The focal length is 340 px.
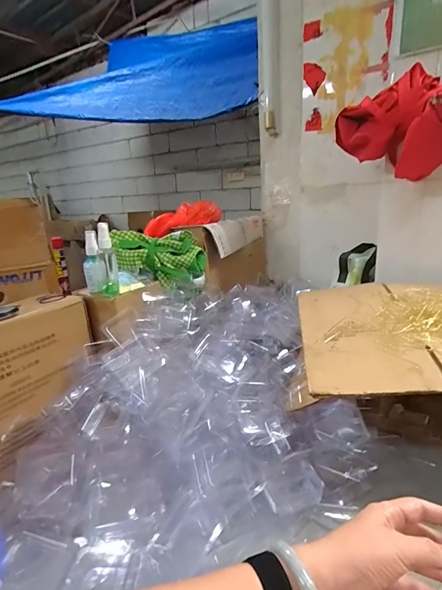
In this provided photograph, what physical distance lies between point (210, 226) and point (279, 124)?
1.399 feet

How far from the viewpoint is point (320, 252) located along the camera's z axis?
1.050 meters

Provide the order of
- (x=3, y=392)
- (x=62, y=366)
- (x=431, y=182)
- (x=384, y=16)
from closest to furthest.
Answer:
(x=3, y=392) < (x=62, y=366) < (x=431, y=182) < (x=384, y=16)

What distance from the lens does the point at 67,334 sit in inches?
24.84

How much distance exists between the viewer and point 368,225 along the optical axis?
3.119 feet

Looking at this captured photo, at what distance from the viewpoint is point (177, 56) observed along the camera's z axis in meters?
2.302

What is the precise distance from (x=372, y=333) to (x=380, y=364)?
0.088 metres

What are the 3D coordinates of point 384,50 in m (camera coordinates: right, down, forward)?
(0.407, -0.609, 0.842)

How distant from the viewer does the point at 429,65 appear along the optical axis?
0.697 meters

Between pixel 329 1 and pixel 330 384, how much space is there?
0.984m

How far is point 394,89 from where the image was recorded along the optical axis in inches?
26.17

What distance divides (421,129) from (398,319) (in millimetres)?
356

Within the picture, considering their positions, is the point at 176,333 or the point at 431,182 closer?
the point at 176,333

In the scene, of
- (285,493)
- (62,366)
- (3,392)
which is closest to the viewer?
(285,493)

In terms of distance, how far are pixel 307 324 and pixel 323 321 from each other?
0.098 ft

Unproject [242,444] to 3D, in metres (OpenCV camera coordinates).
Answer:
(0.033, 0.230, 0.519)

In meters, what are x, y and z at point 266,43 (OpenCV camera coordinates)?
(0.132, -0.720, 0.970)

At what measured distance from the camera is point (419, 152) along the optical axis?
655 millimetres

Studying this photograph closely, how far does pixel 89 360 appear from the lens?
572mm

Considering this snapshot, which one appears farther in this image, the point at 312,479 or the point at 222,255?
the point at 222,255

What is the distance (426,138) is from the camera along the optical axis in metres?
0.636

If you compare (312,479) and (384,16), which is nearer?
(312,479)

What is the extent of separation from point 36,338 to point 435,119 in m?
0.812
